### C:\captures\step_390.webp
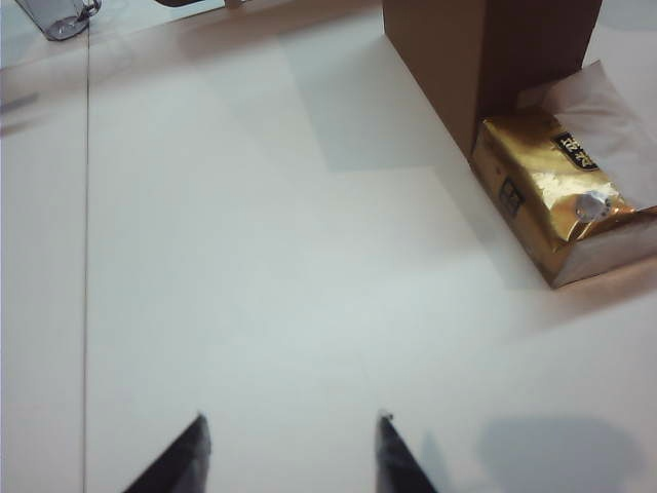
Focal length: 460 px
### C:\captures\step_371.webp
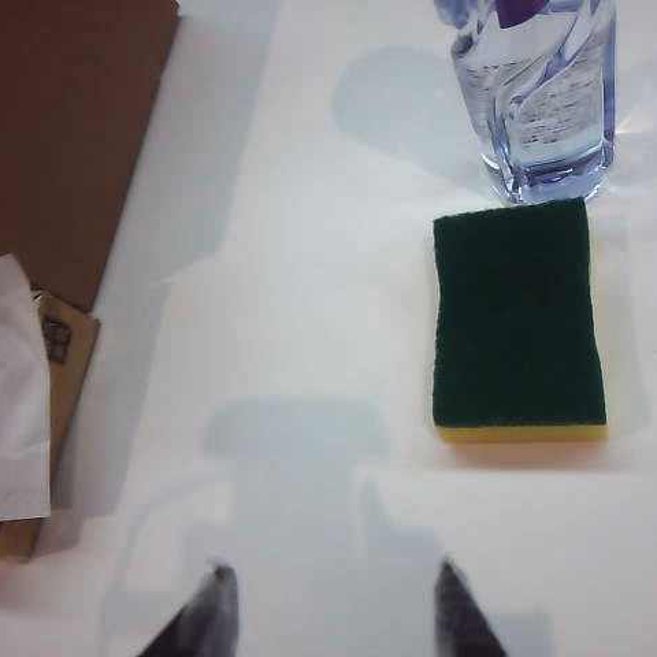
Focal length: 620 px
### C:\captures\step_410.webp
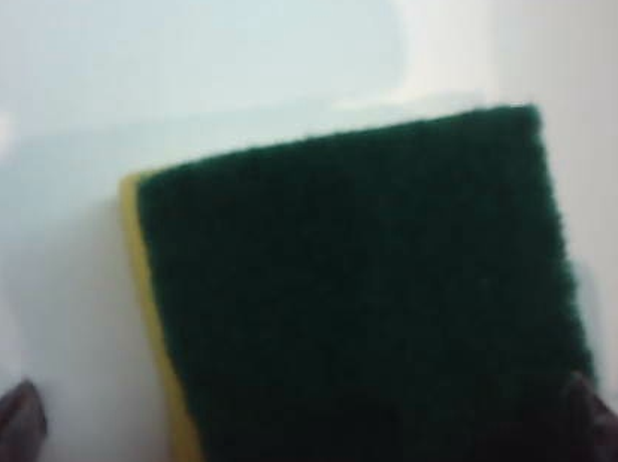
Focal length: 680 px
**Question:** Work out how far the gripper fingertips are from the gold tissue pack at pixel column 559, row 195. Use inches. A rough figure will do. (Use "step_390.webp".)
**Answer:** 11

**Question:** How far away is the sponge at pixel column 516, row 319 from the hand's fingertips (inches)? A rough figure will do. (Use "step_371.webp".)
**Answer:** 7

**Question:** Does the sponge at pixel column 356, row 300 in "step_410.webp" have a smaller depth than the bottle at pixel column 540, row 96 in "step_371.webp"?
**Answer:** Yes.

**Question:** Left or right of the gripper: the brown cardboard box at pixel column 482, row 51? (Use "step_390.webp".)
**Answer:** right

